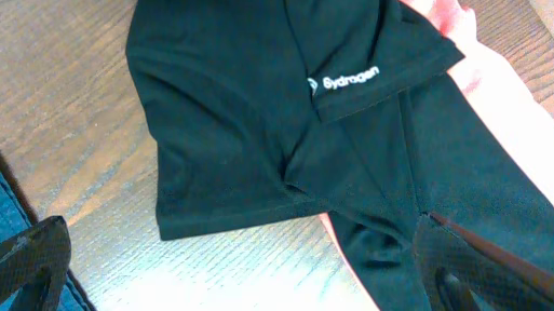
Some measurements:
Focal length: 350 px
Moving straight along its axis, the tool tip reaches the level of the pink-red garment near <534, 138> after 226 mm.
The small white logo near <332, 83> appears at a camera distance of 303 mm.
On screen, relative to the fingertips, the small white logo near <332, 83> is higher.
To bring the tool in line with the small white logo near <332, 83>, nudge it right.
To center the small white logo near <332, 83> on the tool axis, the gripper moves 79 mm right and 30 mm down.
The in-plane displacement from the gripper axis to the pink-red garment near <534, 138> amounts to 284 mm right and 89 mm down.
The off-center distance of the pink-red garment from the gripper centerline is 284 mm right.
